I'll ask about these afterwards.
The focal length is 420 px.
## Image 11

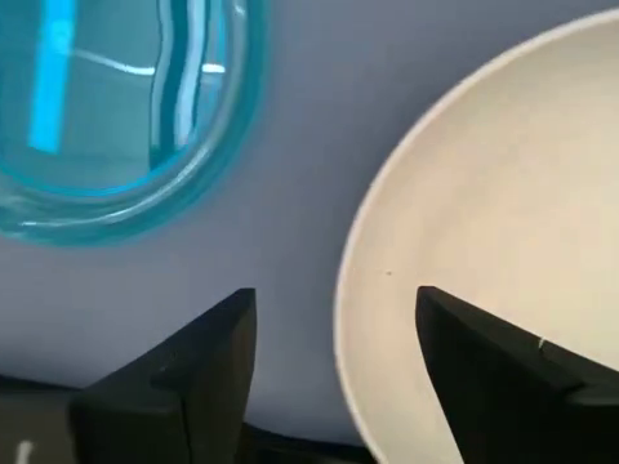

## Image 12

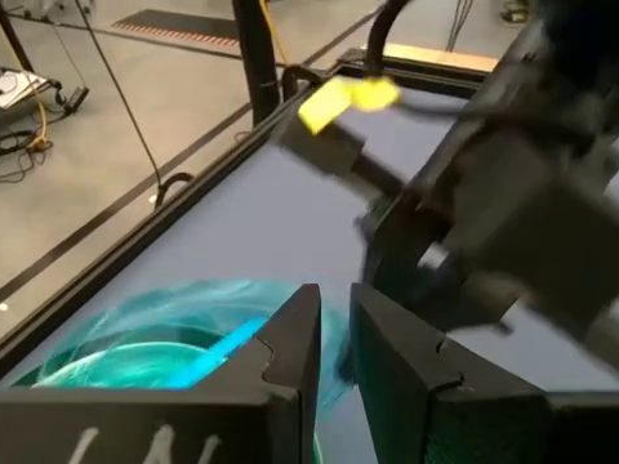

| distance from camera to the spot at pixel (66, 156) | 221.0cm |
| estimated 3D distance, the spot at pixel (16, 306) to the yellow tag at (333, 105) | 173.9cm |
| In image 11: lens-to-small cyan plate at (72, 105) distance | 16.2cm |
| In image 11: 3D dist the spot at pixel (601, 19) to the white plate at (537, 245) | 8.1cm |
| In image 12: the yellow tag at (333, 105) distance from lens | 17.4cm |
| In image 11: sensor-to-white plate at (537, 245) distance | 17.0cm |
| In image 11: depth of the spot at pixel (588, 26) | 13.2cm |
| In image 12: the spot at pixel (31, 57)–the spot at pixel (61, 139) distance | 147.1cm |
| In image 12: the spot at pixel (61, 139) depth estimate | 233.3cm |
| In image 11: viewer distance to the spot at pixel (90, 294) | 18.7cm |
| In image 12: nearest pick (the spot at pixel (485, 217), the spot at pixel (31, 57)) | the spot at pixel (485, 217) |
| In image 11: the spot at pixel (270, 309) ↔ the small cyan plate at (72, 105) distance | 11.7cm |
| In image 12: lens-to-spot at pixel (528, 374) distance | 33.9cm |
